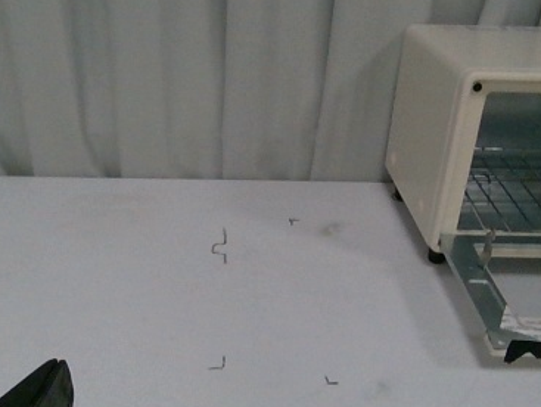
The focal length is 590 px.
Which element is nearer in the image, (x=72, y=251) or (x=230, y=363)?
(x=230, y=363)

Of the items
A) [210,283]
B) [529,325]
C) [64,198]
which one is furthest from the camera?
[64,198]

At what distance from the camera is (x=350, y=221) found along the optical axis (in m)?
0.646

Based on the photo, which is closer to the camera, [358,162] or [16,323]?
[16,323]

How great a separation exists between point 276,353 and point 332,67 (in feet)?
1.086

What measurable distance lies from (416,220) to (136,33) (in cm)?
34.8

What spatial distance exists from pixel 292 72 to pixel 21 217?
33.8 centimetres

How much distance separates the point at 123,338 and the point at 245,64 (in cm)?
32.9

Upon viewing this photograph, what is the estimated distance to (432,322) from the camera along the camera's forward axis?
0.496 m

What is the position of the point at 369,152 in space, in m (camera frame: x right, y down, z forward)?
(0.116, -0.059, 0.706)

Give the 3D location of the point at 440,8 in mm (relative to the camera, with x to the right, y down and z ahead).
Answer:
(174, -201, 625)

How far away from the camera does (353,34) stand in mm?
627

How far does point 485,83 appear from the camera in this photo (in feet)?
1.574

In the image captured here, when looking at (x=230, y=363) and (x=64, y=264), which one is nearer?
(x=230, y=363)

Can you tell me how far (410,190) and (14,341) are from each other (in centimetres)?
39.8

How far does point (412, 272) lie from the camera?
0.565 meters

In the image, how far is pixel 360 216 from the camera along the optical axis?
0.659 m

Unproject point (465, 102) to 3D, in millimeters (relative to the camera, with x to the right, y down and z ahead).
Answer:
(155, -80, 481)

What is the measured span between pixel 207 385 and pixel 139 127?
0.359 meters

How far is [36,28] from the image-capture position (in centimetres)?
61.4

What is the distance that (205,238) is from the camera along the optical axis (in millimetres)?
612

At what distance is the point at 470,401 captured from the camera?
0.412 meters

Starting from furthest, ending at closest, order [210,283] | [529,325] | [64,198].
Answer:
1. [64,198]
2. [210,283]
3. [529,325]
